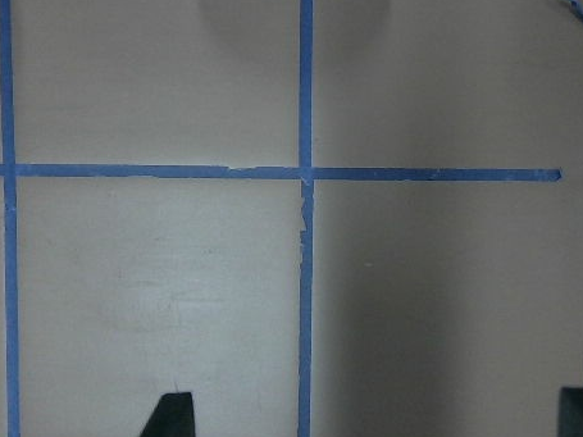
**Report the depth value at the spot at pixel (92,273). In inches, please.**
19.7

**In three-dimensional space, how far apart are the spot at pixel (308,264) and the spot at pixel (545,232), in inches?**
7.7

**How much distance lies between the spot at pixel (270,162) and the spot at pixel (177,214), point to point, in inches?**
3.5

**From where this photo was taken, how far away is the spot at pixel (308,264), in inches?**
19.4

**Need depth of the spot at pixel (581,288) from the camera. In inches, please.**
19.0

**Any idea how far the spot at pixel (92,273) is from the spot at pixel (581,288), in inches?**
15.9

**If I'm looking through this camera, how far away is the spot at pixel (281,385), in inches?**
19.9

